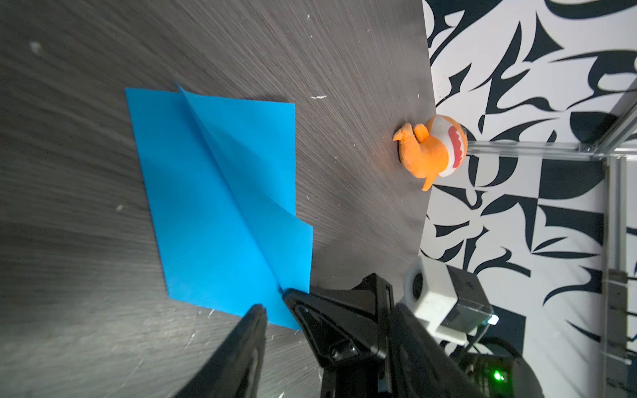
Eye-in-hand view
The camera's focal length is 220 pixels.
pixel (278, 277) vs pixel (134, 307) depth delta ... 2.8 in.
farther from viewpoint pixel (333, 58) vs pixel (151, 342) ... Pixel (333, 58).
est. distance pixel (134, 307) to pixel (383, 159) ... 12.8 in.
pixel (383, 159) range from camera ... 14.1 in.
pixel (223, 65) vs pixel (229, 272) nearer ... Pixel (223, 65).
